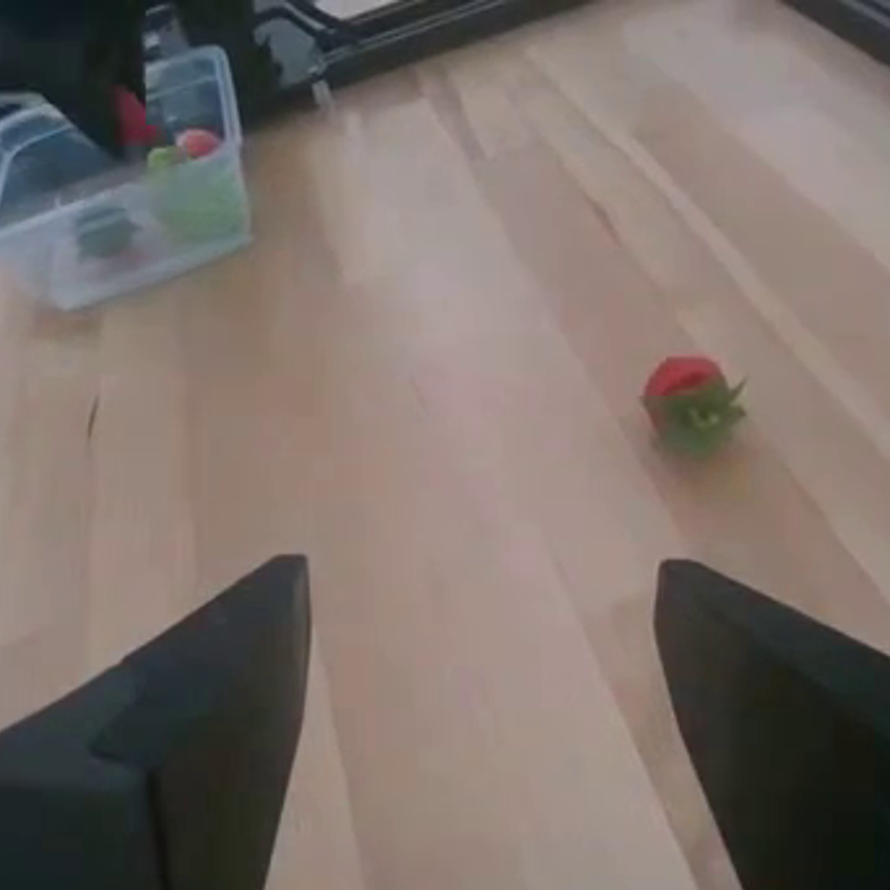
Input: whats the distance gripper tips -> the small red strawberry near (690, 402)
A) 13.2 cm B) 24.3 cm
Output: B) 24.3 cm
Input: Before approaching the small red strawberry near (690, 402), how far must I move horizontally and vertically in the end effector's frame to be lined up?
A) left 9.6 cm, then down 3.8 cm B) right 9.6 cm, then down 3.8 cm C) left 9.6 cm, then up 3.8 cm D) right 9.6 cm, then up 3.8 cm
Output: B) right 9.6 cm, then down 3.8 cm
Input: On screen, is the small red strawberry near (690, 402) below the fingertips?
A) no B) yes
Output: A) no
